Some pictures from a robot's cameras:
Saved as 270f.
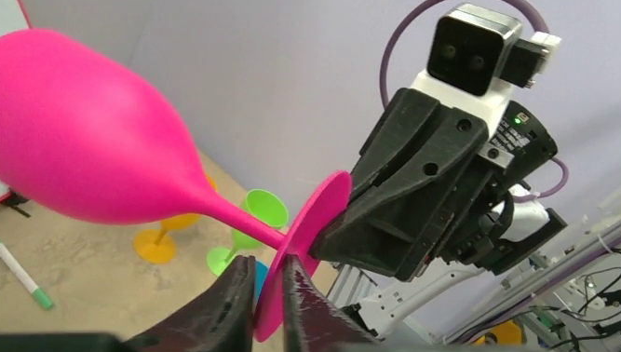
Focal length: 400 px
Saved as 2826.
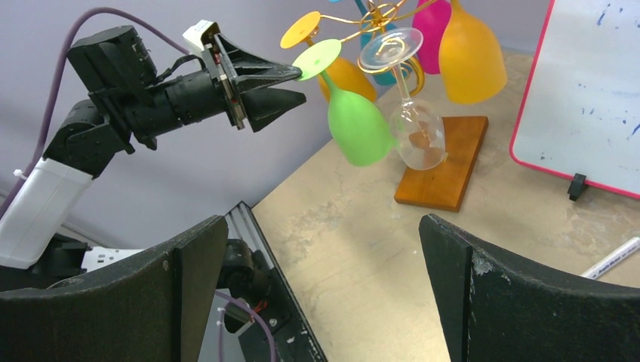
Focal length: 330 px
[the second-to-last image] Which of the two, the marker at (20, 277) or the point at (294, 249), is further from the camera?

the marker at (20, 277)

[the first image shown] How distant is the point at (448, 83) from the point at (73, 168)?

0.212m

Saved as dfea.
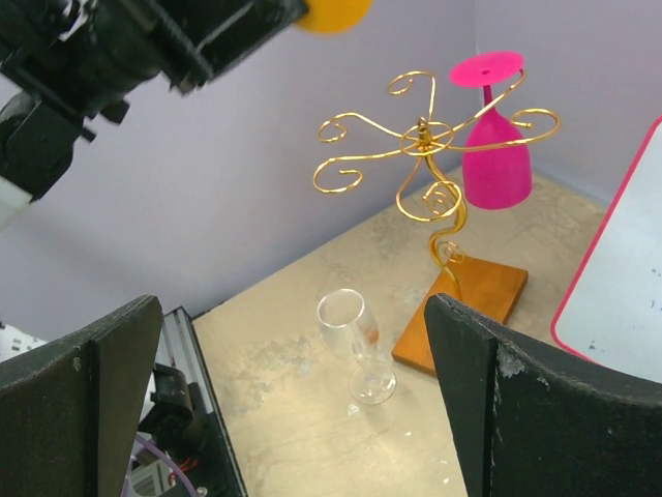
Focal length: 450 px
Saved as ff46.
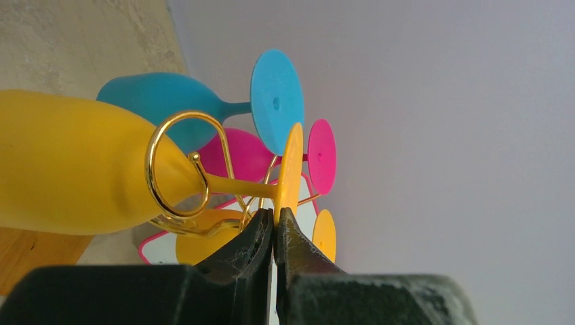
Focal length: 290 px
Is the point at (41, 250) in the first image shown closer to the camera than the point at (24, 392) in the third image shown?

no

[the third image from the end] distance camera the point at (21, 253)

0.413m

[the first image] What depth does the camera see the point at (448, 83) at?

0.254m

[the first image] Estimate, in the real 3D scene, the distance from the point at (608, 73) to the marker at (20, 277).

0.956m

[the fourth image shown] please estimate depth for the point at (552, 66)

0.386m

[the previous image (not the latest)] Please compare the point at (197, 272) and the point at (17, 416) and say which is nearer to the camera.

the point at (17, 416)

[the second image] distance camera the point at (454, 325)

0.110m

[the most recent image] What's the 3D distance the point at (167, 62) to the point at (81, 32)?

0.152m

